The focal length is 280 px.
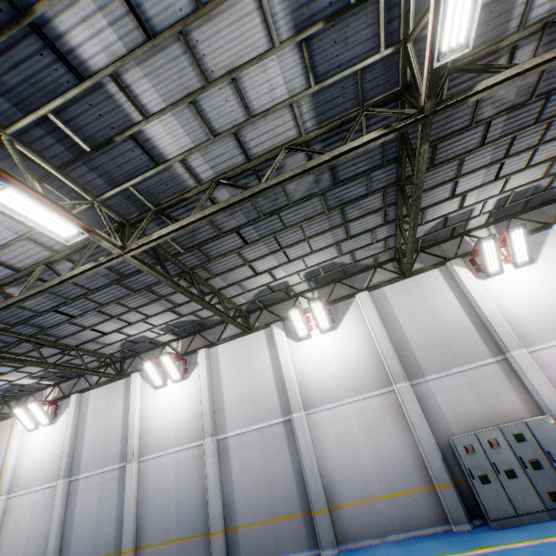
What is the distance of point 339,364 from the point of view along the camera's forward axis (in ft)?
37.3

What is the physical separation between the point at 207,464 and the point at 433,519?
26.5 ft

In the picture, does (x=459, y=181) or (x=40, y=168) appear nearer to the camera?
(x=40, y=168)

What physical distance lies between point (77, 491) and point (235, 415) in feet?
27.9

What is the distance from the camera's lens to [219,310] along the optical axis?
1100cm

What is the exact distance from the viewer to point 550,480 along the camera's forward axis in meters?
7.59

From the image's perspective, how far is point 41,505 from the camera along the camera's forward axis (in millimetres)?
13180

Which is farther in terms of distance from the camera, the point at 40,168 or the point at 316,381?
the point at 316,381

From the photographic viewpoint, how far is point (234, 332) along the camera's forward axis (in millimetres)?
13734

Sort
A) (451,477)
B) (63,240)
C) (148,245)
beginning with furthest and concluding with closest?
(451,477)
(148,245)
(63,240)

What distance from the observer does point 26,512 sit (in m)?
13.3

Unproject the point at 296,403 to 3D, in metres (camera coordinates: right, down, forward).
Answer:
(0.74, 4.99, 11.05)

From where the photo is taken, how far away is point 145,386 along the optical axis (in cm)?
1409

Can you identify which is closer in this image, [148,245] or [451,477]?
[148,245]

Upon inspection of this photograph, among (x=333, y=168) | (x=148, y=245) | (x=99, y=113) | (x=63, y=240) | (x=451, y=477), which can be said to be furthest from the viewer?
(x=451, y=477)

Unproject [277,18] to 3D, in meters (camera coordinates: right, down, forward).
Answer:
(-0.01, -4.42, 4.74)

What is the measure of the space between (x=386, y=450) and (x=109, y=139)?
1203cm

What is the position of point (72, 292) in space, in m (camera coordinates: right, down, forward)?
(-7.15, 0.50, 9.67)

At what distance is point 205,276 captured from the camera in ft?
34.9

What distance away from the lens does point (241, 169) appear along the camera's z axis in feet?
22.5

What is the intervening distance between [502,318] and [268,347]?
9.13m

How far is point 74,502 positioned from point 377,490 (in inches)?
529

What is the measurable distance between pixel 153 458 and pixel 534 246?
18.1m
